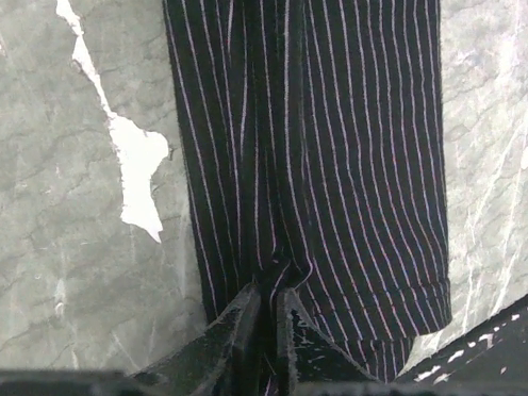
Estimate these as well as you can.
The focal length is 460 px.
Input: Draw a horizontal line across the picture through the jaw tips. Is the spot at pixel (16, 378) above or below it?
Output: Below.
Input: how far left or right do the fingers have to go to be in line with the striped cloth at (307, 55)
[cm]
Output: 1.2 centimeters right.
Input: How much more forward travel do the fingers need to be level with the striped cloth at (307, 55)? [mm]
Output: 63 millimeters.
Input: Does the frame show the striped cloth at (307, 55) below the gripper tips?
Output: No.
